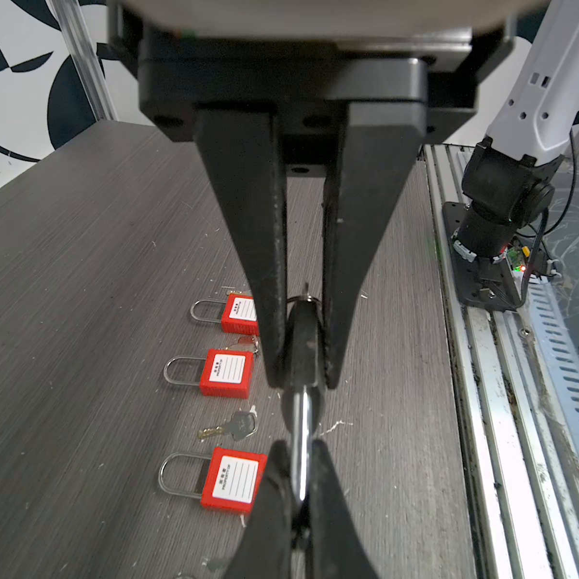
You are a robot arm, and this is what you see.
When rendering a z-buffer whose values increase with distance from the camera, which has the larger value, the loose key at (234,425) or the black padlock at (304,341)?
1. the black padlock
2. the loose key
2
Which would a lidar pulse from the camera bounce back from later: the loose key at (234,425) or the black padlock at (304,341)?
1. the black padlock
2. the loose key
2
